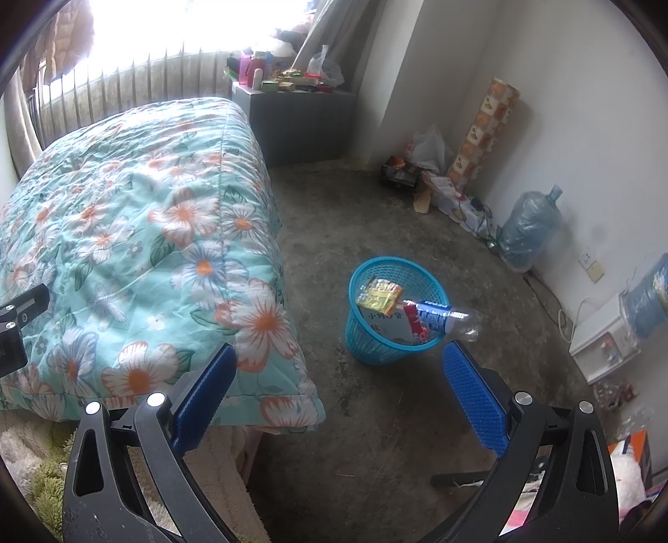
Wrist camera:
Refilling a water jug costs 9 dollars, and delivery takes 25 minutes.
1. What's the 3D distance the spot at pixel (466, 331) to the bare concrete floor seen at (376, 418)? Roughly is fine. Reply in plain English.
I'd say 325 millimetres.
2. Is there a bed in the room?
Yes, there is a bed on the left side of the room.
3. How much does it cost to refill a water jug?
Refilling a water jug costs 9 dollars.
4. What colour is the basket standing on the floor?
The basket is blue.
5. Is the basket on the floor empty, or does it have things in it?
It has things in it.
